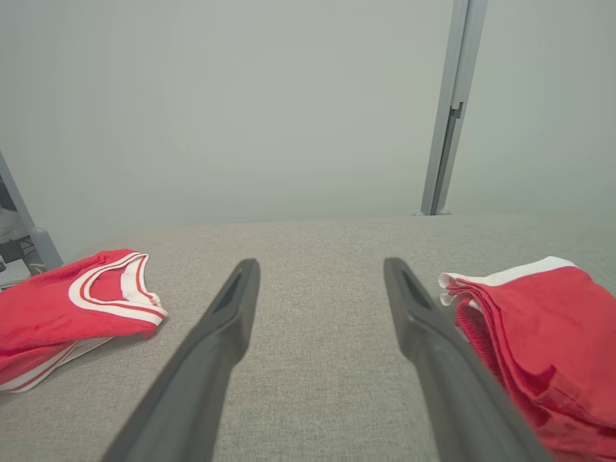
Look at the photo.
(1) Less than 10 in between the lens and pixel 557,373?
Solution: yes
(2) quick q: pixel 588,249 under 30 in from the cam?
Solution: yes
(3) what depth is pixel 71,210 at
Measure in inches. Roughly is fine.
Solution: 31
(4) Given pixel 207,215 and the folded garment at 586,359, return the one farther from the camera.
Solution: pixel 207,215
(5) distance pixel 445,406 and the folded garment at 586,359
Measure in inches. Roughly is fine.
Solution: 8
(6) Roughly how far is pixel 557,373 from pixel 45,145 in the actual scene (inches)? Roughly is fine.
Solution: 37
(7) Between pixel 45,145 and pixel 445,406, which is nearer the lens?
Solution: pixel 445,406
